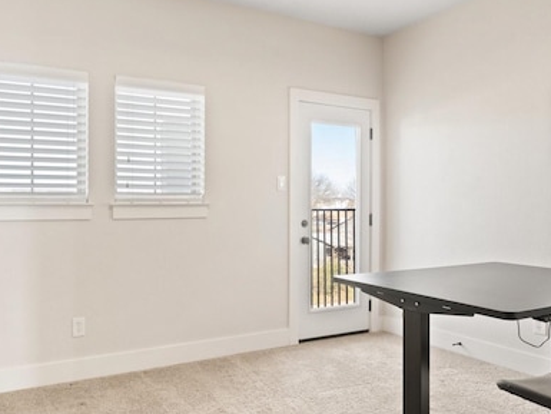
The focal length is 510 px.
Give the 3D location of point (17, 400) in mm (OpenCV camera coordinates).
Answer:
(-1567, 1178, 2910)

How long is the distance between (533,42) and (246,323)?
9.68 ft

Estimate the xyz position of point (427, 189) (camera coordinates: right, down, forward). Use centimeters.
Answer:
(130, -15, 464)

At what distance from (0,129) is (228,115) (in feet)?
5.58

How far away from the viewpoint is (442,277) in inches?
100

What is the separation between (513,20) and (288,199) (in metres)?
2.11

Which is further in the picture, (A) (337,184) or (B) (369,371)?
(A) (337,184)

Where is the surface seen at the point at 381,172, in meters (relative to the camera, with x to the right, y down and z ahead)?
(0.99, -0.33, 5.01)

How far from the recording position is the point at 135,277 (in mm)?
3561

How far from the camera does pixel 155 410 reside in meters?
2.88

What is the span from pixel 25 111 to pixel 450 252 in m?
3.47

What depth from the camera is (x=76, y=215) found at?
3.30m

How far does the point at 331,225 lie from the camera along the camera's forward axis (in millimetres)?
4680

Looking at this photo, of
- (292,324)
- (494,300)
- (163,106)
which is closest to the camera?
(494,300)

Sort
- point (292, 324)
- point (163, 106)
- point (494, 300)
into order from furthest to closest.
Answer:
point (292, 324), point (163, 106), point (494, 300)

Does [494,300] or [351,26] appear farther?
[351,26]

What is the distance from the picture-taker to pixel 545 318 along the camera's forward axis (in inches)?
85.3

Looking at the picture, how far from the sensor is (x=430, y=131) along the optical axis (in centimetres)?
462

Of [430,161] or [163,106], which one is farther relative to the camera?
[430,161]

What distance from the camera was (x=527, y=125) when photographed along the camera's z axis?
12.9ft

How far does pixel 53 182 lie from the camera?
3218 millimetres

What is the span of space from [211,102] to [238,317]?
172 cm

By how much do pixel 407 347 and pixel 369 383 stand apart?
5.15 feet
